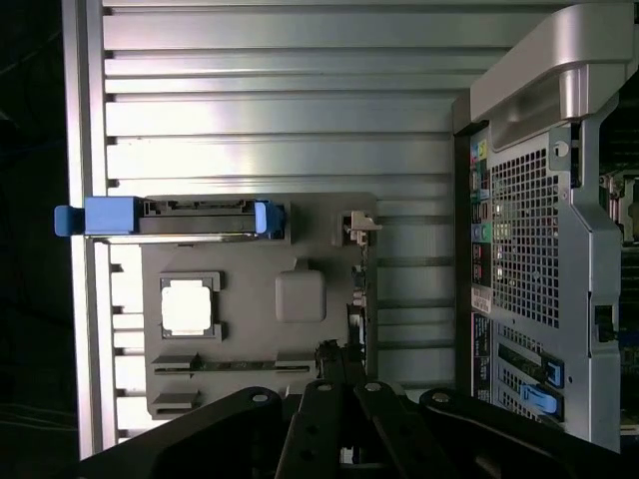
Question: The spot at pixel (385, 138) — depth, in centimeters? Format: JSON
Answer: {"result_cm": 36.7}

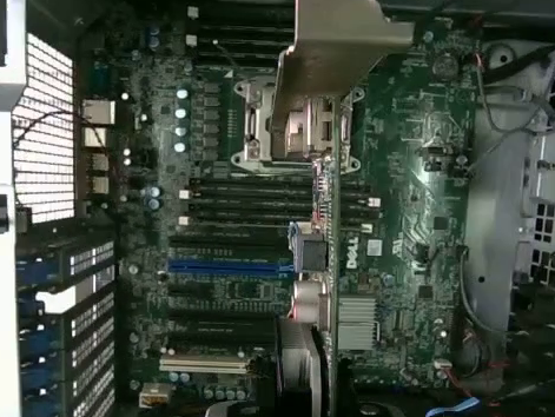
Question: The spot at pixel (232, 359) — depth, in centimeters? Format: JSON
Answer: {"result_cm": 37.5}

